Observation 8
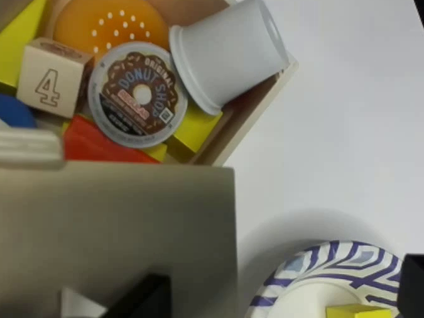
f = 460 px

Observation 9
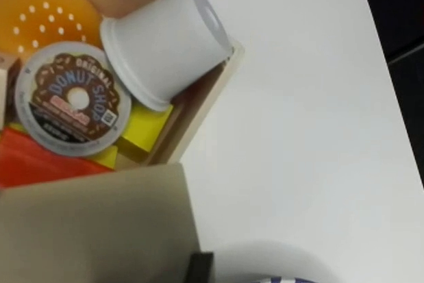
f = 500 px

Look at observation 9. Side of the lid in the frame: left.
